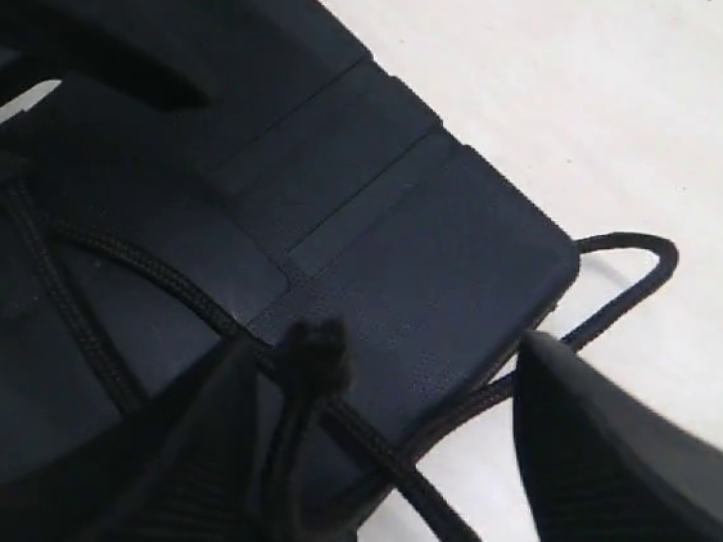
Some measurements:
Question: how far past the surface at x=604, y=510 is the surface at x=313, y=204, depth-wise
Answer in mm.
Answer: 127

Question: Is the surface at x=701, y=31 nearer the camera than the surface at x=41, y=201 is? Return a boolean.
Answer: false

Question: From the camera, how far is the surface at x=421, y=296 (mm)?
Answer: 210

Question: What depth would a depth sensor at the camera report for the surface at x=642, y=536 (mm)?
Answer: 78

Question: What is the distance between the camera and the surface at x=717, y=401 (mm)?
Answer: 279

